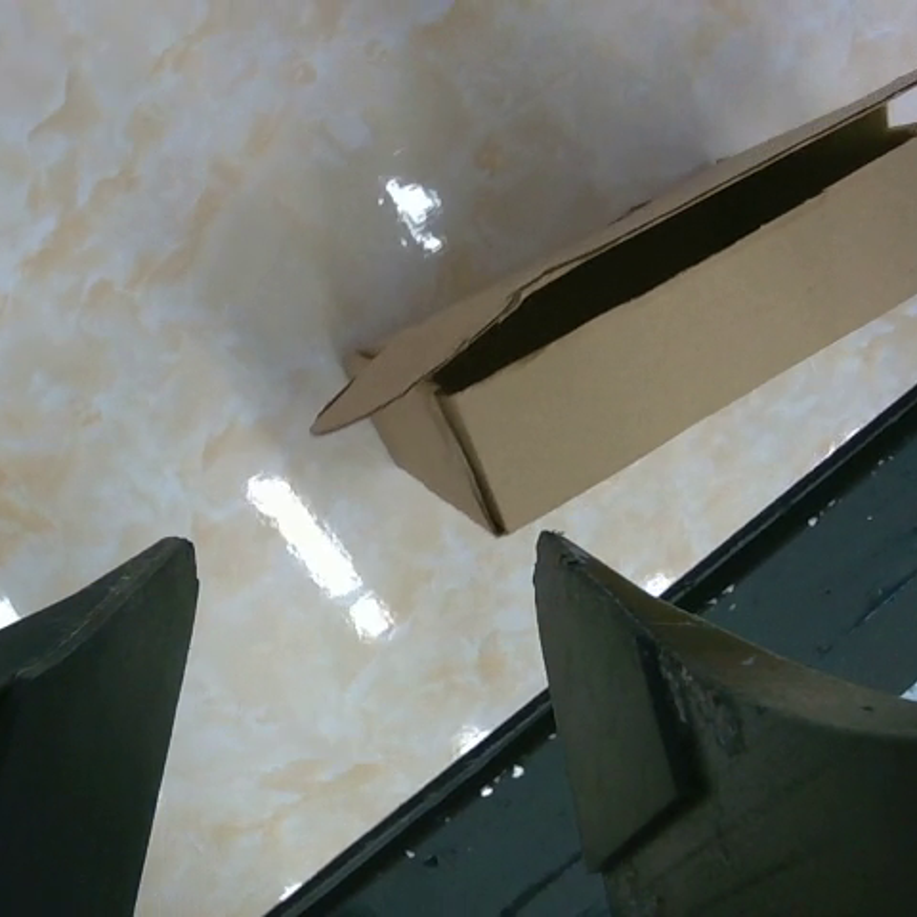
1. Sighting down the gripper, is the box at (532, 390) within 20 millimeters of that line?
no
